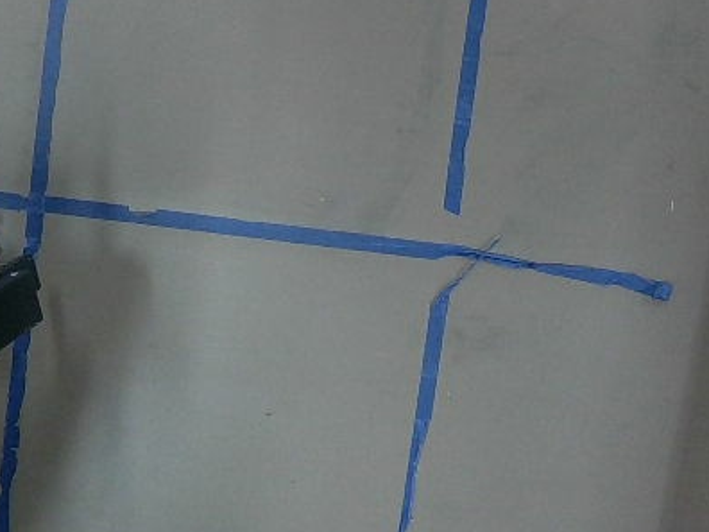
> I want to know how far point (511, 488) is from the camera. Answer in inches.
20 in
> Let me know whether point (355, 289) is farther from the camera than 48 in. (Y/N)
N
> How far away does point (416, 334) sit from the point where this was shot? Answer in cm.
49 cm
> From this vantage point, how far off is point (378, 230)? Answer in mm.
489 mm
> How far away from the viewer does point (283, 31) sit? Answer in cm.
48 cm
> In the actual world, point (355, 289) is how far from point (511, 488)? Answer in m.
0.15 m
